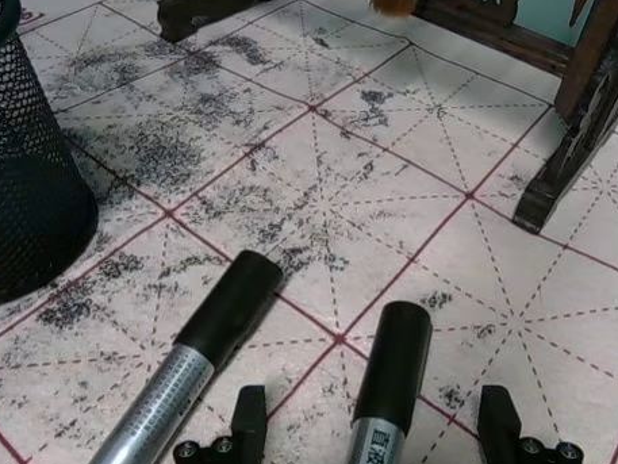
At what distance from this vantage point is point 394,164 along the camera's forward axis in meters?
0.267

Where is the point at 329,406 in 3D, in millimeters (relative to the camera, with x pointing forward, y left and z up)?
(186, -7, -61)

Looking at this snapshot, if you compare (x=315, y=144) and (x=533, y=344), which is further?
(x=315, y=144)

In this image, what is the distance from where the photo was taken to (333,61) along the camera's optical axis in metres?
0.330

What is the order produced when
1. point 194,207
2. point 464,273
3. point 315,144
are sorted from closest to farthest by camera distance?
point 464,273, point 194,207, point 315,144

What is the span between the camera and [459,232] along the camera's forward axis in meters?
0.237

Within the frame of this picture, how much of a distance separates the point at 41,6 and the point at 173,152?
0.194m

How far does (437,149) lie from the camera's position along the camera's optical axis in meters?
0.275

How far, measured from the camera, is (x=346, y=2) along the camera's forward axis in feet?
1.256

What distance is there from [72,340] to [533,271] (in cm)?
18.6

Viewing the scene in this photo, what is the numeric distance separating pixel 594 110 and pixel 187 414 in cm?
20.1

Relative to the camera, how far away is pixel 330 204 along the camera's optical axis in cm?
24.9

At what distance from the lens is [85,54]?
1.099 ft

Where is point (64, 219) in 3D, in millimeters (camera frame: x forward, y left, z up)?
(221, 98, 5)

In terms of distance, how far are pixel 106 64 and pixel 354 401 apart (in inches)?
10.01

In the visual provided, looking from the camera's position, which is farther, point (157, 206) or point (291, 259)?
point (157, 206)

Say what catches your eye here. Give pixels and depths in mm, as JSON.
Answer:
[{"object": "longer marker", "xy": [177, 398], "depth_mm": 176}, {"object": "shorter marker", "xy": [386, 403], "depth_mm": 168}]

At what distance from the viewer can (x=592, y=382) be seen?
7.36 inches
